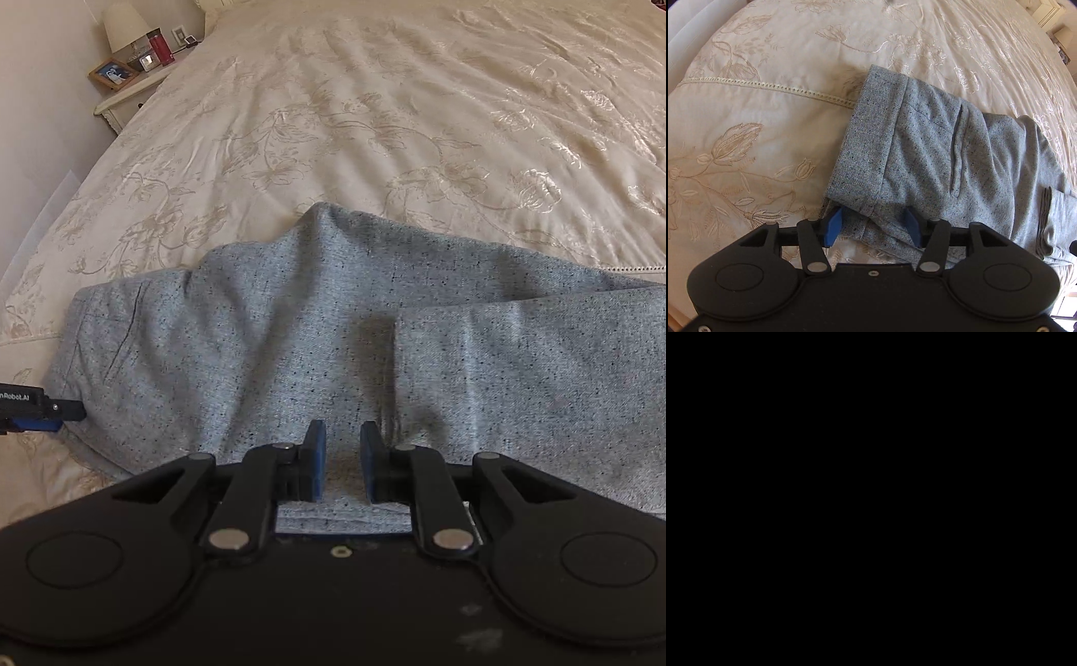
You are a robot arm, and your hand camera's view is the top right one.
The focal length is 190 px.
> Depth of the cream embroidered bedspread at (757, 122) from the viewer in centimeters? Format: JSON
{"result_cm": 14.6}
> Depth of the spot at pixel (1014, 143) from the viewer in centimeters? Format: JSON
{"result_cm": 20.9}
> Depth of the spot at pixel (934, 211) from the viewer in centimeters? Format: JSON
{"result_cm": 15.4}
> Depth of the spot at pixel (947, 239) from the viewer in centimeters? Format: JSON
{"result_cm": 7.9}
> Depth of the spot at pixel (855, 214) from the viewer in centimeters? Format: JSON
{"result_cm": 14.5}
> Depth of the spot at pixel (720, 233) from the viewer in centimeters? Format: JSON
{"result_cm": 10.9}
